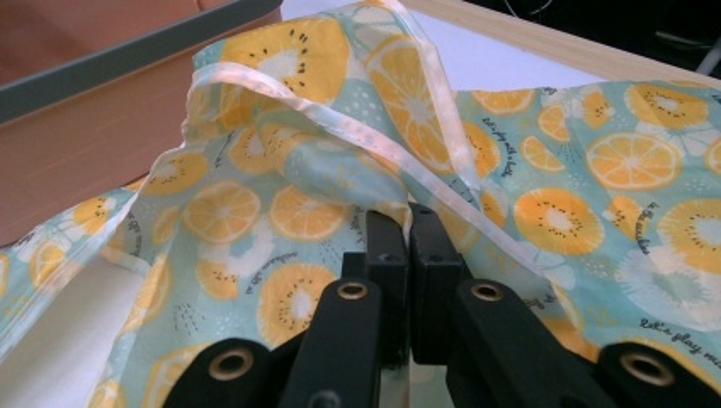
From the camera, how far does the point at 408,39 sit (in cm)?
12.5

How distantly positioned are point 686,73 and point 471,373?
39.9 cm

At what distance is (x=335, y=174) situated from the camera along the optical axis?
0.123m

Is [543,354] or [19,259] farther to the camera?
[19,259]

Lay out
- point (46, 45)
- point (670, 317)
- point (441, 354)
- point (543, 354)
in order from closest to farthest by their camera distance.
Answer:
point (543, 354)
point (441, 354)
point (670, 317)
point (46, 45)

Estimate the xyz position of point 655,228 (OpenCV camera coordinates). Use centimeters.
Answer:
(16.2, 1.4, 20.1)

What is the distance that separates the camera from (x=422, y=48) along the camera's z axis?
0.411 ft

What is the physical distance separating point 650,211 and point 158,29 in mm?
301

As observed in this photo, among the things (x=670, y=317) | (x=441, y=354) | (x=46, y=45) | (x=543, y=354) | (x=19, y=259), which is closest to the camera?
(x=543, y=354)

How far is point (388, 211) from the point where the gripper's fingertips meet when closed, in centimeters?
1.1

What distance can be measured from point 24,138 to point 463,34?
0.350 m

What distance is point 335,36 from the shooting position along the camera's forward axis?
131 mm

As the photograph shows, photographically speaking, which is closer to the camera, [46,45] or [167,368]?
[167,368]

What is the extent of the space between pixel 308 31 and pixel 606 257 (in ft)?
0.609

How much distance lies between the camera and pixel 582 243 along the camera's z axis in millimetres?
202

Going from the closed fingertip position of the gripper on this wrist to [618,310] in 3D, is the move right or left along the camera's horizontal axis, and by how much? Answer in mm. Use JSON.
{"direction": "right", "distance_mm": 115}

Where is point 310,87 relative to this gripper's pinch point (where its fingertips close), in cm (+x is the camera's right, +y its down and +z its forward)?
(-2.6, -4.7, 1.5)

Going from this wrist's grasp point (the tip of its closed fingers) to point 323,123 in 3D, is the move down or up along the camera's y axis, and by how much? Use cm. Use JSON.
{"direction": "up", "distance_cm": 3.3}

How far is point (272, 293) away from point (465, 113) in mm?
181

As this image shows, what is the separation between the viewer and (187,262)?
195 mm

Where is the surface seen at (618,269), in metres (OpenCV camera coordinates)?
(0.133, 0.034, 0.189)

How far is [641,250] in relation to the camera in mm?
194

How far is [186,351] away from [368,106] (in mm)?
145

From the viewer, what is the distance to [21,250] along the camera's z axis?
222 mm

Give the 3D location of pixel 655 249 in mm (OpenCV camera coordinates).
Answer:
(156, 24, 193)

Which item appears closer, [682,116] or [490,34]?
[682,116]

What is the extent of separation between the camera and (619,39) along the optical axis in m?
1.376
